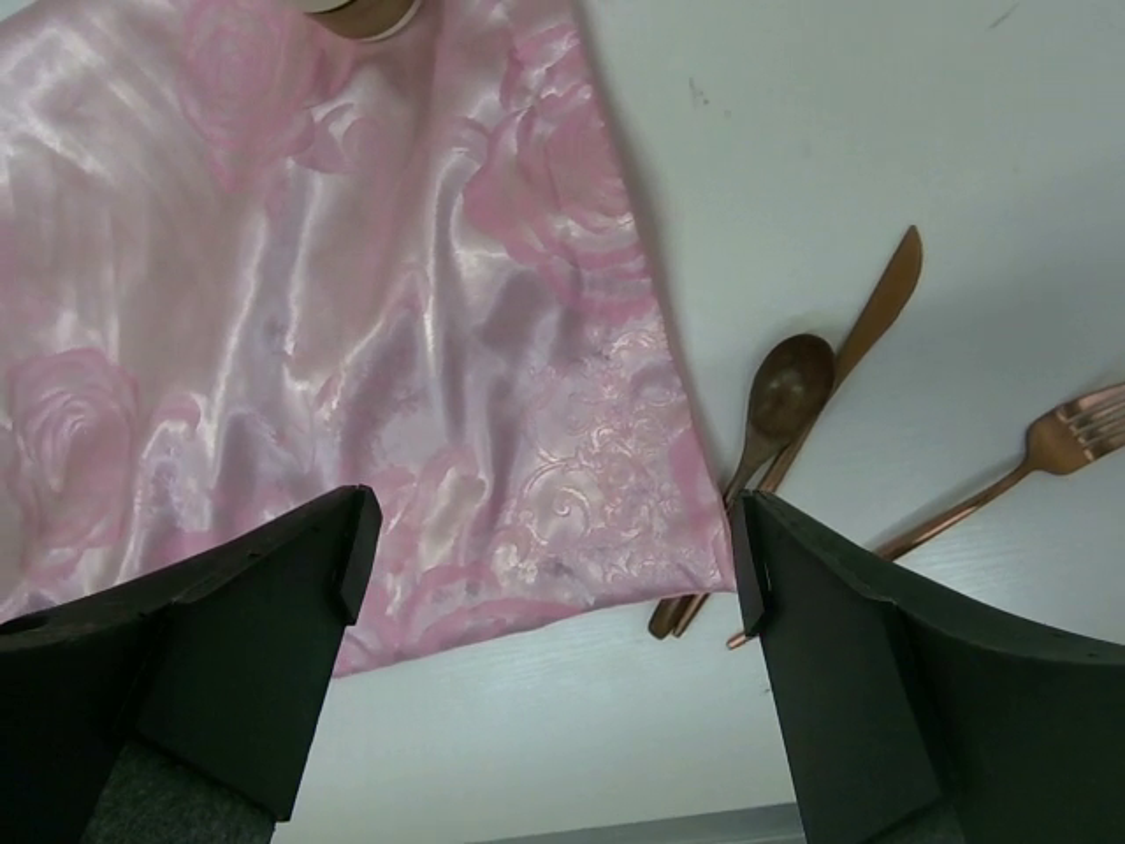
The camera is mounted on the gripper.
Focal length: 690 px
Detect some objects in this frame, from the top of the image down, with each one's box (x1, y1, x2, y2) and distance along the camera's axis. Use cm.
1. pink floral cloth: [0, 0, 733, 673]; 34.4 cm
2. brown knife: [649, 225, 923, 638]; 29.4 cm
3. brown spoon: [671, 334, 835, 637]; 29.3 cm
4. copper fork: [875, 383, 1125, 561]; 28.4 cm

